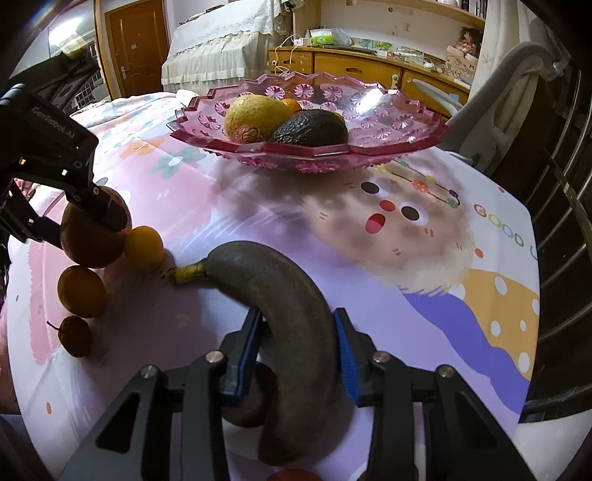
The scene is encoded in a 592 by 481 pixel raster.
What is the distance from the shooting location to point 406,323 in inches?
4.87

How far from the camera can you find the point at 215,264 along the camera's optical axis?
0.431 ft

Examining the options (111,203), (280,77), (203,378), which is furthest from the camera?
(280,77)

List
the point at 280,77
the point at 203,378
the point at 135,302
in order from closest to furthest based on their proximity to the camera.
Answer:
the point at 203,378 → the point at 135,302 → the point at 280,77

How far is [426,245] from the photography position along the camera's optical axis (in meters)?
0.158

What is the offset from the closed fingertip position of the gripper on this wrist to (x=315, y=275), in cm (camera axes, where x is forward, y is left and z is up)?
(1.6, -1.1, 2.3)

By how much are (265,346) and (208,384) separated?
5.9 cm

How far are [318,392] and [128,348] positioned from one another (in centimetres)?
12.7

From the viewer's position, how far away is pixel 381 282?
0.462 ft

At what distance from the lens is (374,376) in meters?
0.070

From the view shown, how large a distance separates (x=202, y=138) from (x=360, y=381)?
15.6 cm

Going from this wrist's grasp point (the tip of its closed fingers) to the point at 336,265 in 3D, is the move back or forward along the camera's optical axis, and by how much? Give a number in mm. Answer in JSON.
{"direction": "forward", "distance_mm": 20}

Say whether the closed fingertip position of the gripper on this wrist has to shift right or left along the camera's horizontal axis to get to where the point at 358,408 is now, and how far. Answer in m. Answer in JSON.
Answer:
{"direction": "right", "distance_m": 0.032}

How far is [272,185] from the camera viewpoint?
19.8cm

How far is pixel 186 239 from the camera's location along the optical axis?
16.4 cm

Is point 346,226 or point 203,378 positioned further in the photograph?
point 346,226

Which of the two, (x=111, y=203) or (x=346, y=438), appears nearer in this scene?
(x=346, y=438)

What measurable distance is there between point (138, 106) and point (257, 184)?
1.314 metres

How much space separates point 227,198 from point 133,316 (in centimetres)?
12.6

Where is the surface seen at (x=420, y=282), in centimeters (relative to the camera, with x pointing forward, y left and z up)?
(14.0, -8.5, -1.9)

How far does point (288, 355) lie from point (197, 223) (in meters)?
0.133

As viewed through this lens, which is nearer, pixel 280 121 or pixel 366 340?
pixel 366 340

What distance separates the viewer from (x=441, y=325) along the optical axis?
0.396 feet

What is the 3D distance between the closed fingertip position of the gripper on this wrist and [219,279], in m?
0.052

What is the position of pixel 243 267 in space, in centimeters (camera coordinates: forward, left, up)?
(12.1, 2.9, -0.7)

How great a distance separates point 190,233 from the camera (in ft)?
0.552

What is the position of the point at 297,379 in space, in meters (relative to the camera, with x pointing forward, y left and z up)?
(0.086, 0.000, -0.053)
